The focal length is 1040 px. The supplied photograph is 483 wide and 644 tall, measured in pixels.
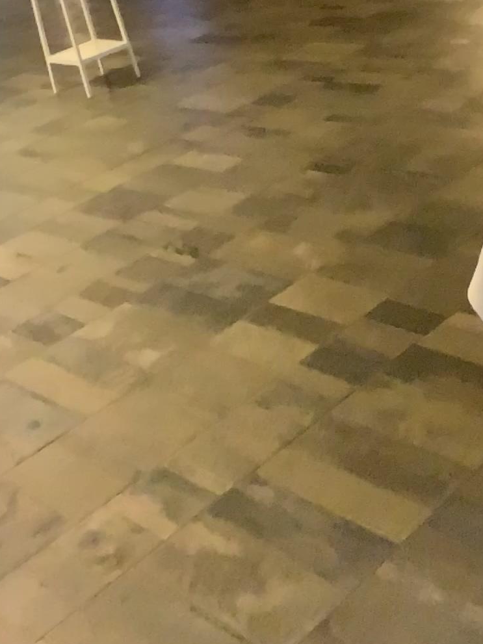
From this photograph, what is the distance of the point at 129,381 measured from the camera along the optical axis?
395 centimetres

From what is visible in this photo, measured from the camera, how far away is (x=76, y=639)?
284 cm

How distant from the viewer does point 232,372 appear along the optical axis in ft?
12.6

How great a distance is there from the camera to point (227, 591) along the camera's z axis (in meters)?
2.86

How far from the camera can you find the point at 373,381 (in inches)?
141

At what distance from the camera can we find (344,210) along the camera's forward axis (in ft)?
15.8

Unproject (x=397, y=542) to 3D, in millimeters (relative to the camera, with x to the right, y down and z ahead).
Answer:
(422, 590, 2863)

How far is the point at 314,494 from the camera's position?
3.13m

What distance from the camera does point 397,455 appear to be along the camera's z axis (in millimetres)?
3199

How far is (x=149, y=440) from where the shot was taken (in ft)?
11.7
